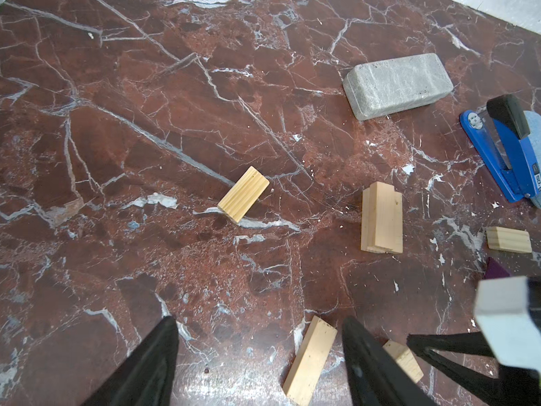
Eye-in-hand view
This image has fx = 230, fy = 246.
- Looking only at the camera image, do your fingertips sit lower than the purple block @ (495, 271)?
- yes
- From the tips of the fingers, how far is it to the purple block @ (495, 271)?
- around 39.0 centimeters
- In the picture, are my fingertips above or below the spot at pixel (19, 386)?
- above
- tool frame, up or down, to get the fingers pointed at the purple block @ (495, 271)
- down
